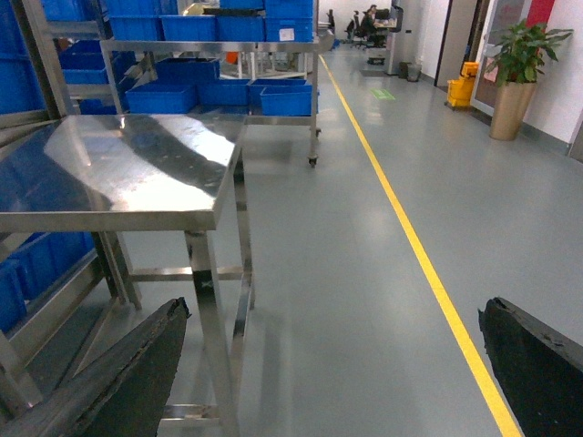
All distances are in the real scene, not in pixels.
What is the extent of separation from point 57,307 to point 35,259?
0.529 feet

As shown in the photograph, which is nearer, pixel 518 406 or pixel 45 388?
pixel 518 406

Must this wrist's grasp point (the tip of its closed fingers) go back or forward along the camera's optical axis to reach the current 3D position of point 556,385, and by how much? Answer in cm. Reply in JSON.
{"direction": "back", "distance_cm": 2.6}

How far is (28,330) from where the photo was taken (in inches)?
39.97

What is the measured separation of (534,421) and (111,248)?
141.7 centimetres

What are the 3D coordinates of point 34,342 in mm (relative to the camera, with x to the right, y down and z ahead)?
(-745, 333, 1036)

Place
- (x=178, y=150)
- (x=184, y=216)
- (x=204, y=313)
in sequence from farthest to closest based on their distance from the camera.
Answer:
1. (x=178, y=150)
2. (x=204, y=313)
3. (x=184, y=216)

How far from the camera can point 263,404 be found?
113.7cm

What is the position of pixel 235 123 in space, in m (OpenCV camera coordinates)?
(-0.176, -0.292, 1.043)

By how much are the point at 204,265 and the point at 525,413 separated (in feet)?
1.971

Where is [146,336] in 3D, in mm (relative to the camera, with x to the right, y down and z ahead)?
(-33, 24, 81)

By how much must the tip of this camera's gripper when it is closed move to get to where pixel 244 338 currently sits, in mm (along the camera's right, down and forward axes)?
(-172, 325, 1029)

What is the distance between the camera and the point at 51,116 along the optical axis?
107.5 cm

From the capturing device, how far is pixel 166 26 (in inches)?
96.50

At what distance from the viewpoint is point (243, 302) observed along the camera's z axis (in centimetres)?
125.8

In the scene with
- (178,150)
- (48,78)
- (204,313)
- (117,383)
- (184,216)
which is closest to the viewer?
(117,383)

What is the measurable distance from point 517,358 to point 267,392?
47.55 inches

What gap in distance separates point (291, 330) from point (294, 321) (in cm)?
4.6

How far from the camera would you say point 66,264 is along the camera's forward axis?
1289mm

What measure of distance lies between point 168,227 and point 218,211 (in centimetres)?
8.4

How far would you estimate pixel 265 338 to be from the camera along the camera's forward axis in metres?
1.371

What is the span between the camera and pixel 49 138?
922 mm

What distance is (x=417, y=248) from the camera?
1910mm

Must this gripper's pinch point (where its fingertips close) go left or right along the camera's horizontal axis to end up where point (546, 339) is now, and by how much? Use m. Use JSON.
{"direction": "right", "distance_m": 0.047}

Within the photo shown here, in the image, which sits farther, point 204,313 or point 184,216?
point 204,313

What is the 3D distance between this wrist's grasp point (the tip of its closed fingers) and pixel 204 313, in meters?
0.654

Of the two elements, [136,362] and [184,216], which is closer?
[136,362]
